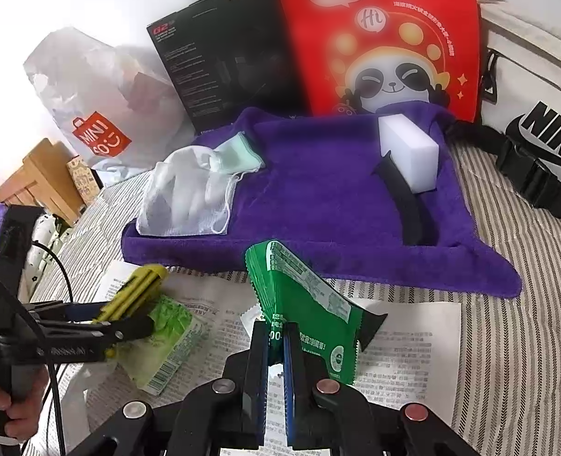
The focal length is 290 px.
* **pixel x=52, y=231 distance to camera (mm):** 952
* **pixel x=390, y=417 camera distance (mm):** 64
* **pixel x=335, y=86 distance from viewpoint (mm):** 331
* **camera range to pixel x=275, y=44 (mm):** 320
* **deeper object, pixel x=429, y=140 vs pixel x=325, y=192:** pixel x=325, y=192
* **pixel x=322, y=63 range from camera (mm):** 316
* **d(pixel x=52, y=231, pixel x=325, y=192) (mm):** 1232
